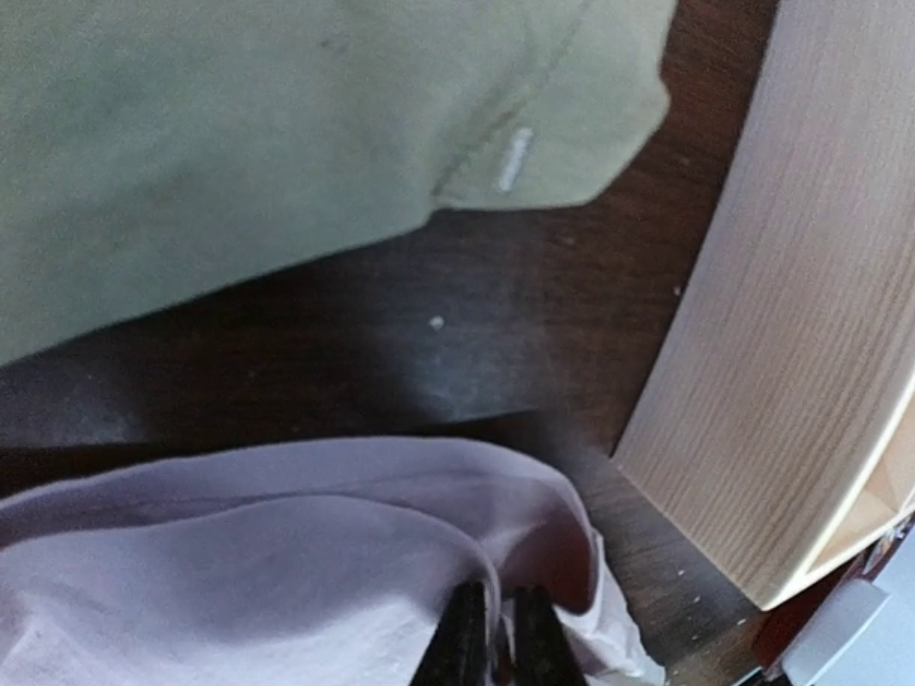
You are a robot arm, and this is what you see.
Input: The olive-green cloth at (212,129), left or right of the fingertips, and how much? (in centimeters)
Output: Maybe 3.2 cm left.
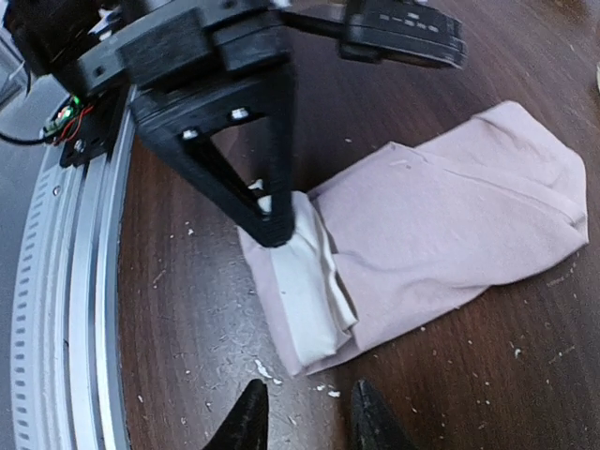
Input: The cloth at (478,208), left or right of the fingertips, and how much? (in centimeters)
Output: Maybe 8.6 cm right.
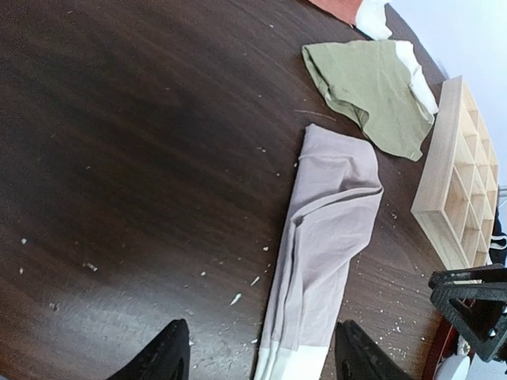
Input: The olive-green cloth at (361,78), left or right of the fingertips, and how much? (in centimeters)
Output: Maybe 11.9 cm right.
